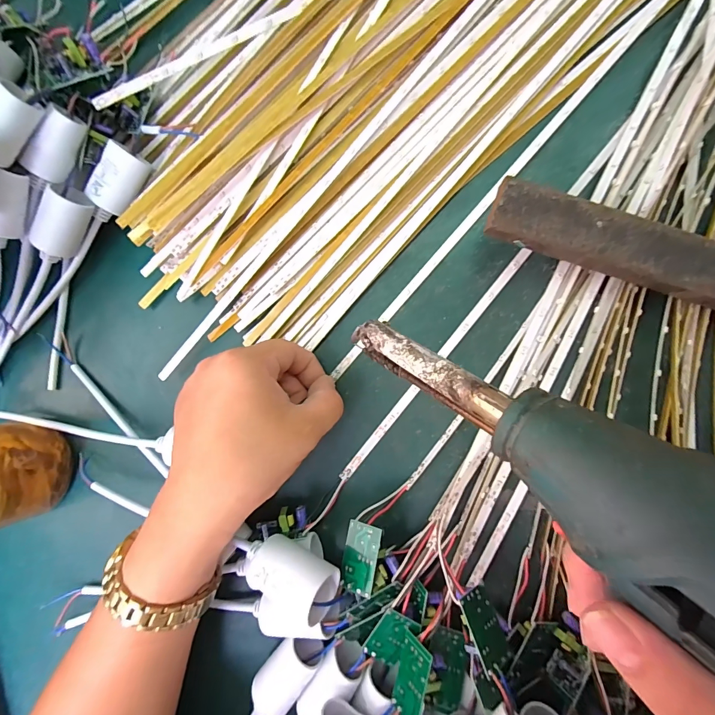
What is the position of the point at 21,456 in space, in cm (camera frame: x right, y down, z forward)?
(-23.1, 6.8, 25.3)

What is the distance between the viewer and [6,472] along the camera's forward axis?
0.249 metres

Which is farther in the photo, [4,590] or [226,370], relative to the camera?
[4,590]

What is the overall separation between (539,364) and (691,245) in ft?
0.317

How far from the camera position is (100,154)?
25.0cm

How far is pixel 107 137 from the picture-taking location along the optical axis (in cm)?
25.6

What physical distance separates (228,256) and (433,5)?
0.209 metres

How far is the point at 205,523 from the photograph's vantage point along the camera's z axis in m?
0.173

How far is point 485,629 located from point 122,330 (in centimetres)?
30.5

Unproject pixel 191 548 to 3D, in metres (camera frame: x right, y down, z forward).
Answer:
(-0.078, 0.090, 0.173)

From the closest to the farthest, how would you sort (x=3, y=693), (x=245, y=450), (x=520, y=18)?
(x=245, y=450)
(x=520, y=18)
(x=3, y=693)

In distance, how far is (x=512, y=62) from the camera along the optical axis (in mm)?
235

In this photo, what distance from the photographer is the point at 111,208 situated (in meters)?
0.262

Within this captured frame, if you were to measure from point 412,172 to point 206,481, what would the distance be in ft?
0.723

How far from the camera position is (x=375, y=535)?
20.7 cm

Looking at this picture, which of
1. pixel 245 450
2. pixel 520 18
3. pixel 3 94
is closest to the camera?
pixel 245 450

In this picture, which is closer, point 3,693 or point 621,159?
point 621,159

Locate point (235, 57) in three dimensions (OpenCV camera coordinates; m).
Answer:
(-0.088, -0.218, 0.267)

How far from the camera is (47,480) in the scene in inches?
10.24

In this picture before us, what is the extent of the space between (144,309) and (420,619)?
275mm

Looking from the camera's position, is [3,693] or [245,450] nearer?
[245,450]

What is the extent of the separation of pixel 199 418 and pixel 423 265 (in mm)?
166

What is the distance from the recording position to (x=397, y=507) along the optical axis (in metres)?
0.240
